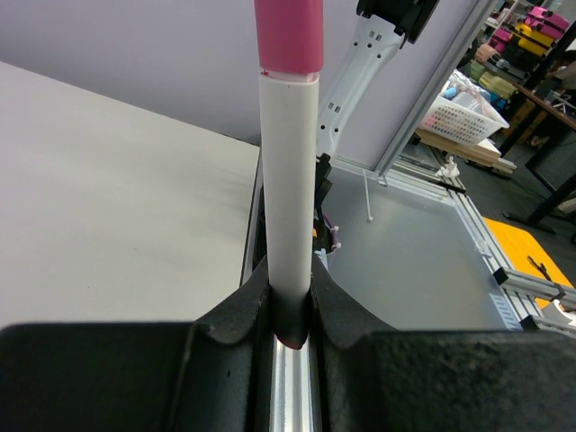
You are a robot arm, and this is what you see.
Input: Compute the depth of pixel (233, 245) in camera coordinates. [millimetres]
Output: 516 millimetres
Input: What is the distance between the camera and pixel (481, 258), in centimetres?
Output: 75.0 centimetres
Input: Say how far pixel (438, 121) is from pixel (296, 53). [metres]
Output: 0.999 metres
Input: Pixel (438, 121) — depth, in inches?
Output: 37.5 inches
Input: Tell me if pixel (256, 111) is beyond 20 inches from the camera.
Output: yes
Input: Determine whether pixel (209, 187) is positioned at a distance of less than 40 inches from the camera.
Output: yes
